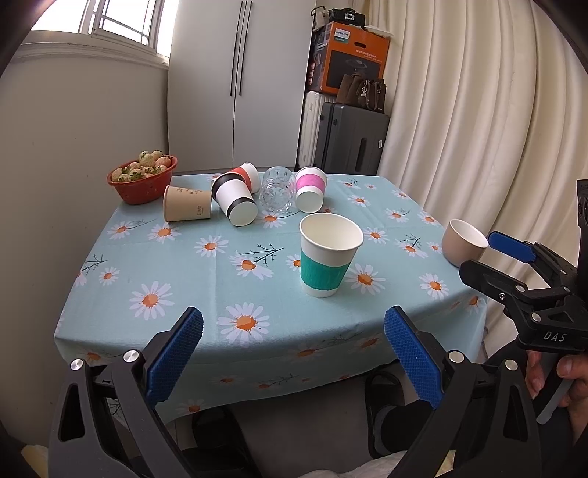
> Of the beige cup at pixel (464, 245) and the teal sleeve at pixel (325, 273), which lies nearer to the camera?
The teal sleeve
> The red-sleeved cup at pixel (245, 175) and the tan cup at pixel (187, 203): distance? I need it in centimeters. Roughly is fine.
Around 14 centimeters
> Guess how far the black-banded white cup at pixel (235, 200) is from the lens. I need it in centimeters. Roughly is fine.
Around 37 centimeters
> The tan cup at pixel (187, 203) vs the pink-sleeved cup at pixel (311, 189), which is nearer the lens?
The tan cup
